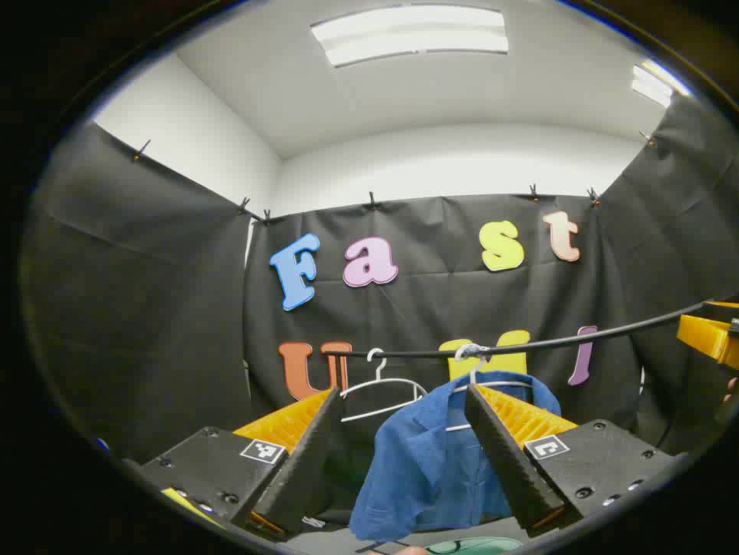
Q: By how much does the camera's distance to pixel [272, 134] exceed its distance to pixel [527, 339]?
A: 50.5 in.
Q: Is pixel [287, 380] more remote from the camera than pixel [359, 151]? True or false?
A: False.
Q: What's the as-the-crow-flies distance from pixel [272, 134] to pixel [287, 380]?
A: 98.2 in.
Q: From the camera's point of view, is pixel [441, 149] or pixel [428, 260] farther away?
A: Pixel [441, 149].
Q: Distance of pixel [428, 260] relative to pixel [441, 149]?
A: 58.6 in.
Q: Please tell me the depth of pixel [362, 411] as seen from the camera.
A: 30.0 in.
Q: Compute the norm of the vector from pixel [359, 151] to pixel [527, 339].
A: 86.3 in.
